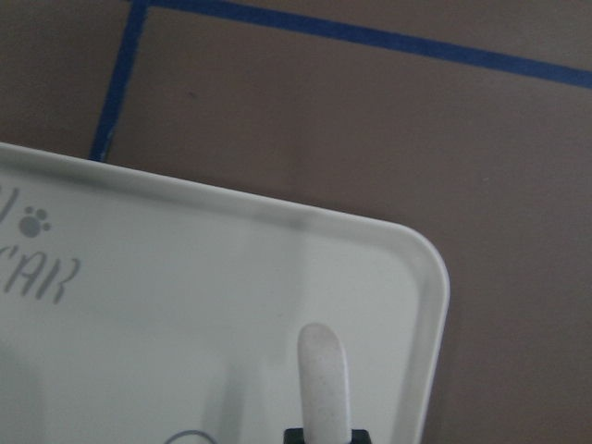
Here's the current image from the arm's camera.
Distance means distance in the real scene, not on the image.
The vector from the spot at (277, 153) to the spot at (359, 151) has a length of 1.7 inches.
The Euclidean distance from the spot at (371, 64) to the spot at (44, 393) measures 9.4 inches.
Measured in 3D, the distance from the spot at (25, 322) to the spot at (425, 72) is 9.7 inches.
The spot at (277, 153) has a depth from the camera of 9.0 inches.
